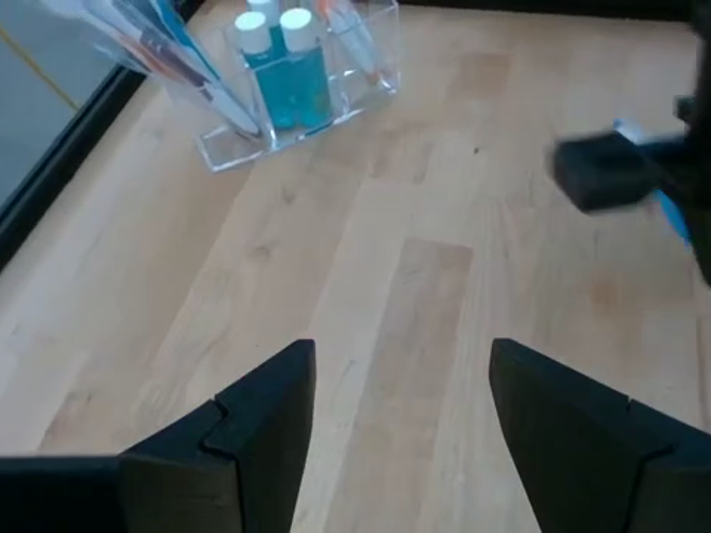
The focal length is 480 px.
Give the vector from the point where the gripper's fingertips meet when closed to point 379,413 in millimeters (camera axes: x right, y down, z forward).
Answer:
(4, 67, 175)

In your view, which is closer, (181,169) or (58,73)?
(181,169)

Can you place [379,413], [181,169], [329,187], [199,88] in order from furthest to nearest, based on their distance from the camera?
[181,169] > [329,187] > [199,88] > [379,413]

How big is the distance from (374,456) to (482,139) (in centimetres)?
25.7

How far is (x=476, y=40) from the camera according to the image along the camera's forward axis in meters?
0.453

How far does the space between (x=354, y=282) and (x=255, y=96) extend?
16.2 cm

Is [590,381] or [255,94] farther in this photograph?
[255,94]

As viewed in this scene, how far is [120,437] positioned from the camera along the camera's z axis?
29.3 centimetres

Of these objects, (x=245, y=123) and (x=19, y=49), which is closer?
(x=245, y=123)

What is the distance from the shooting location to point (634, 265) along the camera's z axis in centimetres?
31.4

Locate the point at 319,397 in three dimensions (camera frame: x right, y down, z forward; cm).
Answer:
(-2.2, 8.0, 29.3)

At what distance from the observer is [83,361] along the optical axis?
1.059ft

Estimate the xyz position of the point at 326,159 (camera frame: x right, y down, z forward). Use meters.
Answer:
(-0.024, -0.088, 0.396)

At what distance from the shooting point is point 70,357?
32.6cm

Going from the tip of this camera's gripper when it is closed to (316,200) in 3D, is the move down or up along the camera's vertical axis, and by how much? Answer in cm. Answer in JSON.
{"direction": "up", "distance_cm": 7.1}

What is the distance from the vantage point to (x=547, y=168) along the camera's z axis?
0.365 meters

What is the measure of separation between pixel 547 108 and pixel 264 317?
28.5cm

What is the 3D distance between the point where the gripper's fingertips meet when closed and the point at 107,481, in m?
0.079

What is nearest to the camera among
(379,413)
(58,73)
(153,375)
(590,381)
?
(590,381)

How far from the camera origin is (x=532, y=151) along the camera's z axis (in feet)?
1.229

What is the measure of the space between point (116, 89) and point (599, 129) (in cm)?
43.1

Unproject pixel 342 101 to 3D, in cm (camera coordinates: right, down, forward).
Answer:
(-1.1, -14.0, 40.7)

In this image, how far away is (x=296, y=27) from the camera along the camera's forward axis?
338mm

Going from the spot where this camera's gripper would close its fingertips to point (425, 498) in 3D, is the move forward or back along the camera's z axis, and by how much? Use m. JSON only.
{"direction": "forward", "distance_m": 0.148}

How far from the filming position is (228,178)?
1.299 feet

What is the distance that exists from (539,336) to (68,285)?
0.336m

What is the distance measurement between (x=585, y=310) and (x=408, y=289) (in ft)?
0.372
